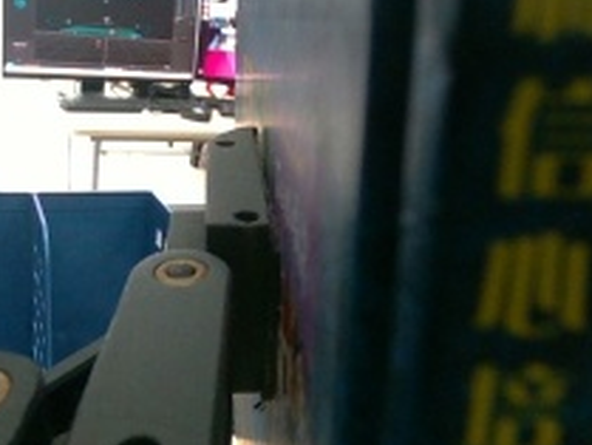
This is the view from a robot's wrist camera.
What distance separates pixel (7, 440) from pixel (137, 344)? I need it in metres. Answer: 0.016
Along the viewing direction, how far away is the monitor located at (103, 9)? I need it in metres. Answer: 1.712
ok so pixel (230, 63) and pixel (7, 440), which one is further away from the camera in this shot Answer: pixel (230, 63)
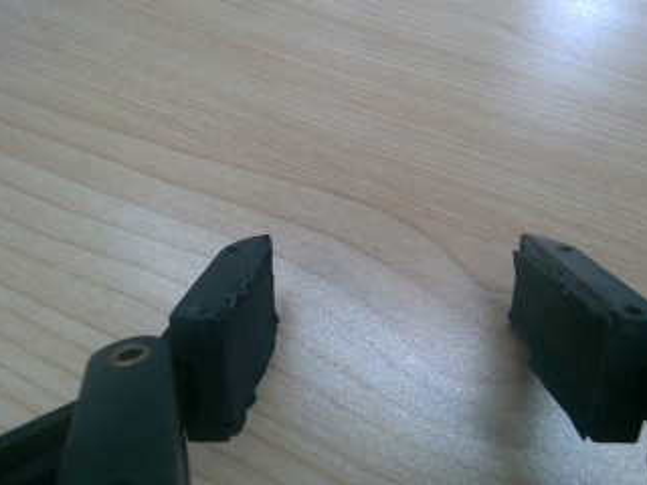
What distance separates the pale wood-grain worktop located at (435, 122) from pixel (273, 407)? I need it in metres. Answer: 0.105
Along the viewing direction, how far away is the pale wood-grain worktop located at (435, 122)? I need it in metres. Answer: 0.149
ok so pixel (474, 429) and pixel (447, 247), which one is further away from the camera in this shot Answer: pixel (447, 247)
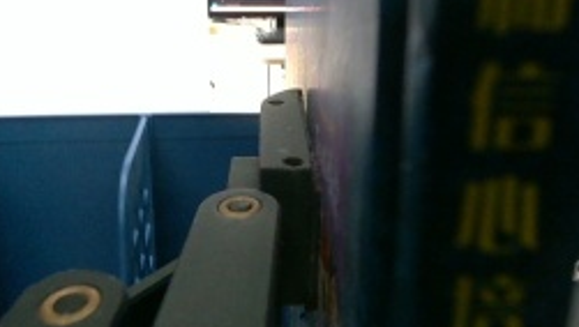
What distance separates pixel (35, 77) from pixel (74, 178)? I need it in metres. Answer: 1.406
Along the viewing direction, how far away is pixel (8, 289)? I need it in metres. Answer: 0.267
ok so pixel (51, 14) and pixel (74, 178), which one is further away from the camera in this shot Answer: pixel (51, 14)
